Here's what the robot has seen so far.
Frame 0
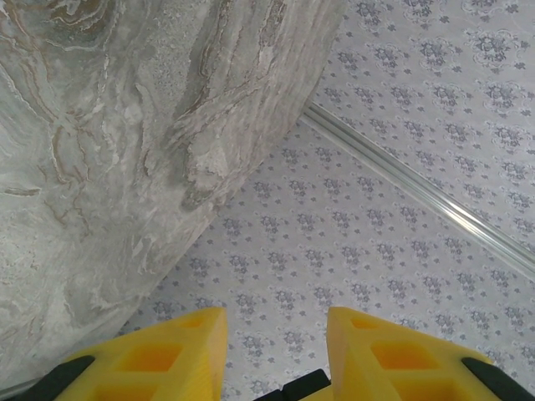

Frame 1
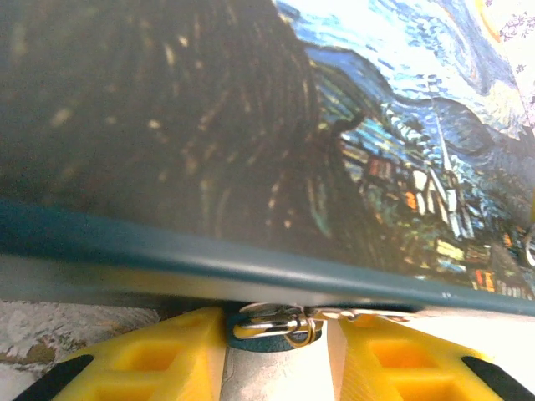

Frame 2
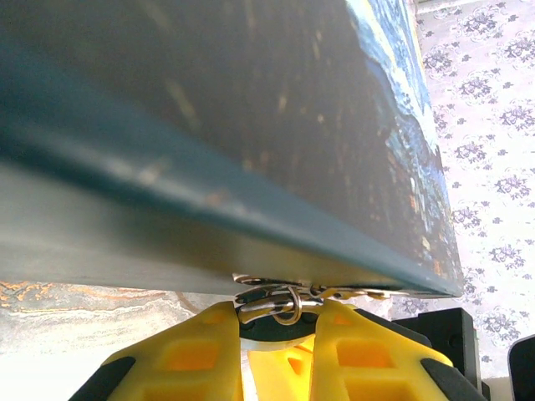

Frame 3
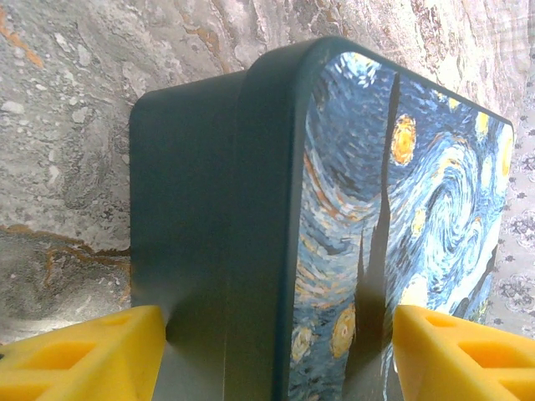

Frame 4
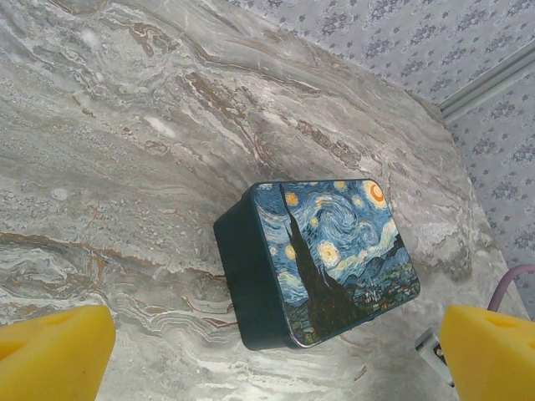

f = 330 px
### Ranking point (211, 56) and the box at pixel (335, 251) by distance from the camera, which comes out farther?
Looks like point (211, 56).

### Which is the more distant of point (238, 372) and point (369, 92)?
My answer is point (369, 92).

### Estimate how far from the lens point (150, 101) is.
The camera is 12.9 in from point (150, 101).

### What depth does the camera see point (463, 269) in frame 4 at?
21.3 in or so.

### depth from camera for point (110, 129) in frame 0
Roughly 9.9 in.

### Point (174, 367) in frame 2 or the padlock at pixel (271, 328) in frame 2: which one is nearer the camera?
Point (174, 367) in frame 2 is nearer the lens.

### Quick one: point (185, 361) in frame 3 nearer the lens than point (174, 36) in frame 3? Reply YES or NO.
YES

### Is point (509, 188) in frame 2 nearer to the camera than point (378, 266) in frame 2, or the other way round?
Point (378, 266) in frame 2, by the look of it.

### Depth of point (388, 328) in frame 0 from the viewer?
Around 2.9 in.

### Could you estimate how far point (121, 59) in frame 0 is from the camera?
Close to 8.4 in.

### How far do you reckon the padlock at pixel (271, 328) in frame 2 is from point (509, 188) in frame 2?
I'd say 22.8 in.

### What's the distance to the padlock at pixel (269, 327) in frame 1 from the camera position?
Close to 3.1 in.

